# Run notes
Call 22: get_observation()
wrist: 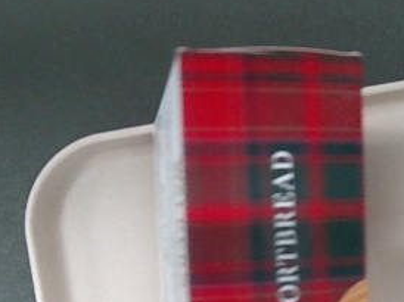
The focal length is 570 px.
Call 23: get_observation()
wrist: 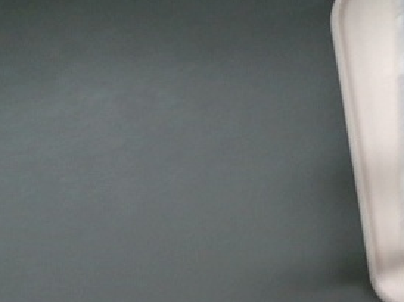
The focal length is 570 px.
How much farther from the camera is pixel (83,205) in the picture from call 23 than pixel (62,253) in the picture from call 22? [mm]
256 mm

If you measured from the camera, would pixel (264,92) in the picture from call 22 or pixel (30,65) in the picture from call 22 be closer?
pixel (264,92) in the picture from call 22

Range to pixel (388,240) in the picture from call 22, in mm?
217 mm

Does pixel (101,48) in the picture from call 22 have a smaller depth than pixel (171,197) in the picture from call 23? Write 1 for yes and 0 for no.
1

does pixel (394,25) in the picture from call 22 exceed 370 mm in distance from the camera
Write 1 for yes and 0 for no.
0

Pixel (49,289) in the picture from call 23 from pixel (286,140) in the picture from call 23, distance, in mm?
240 mm

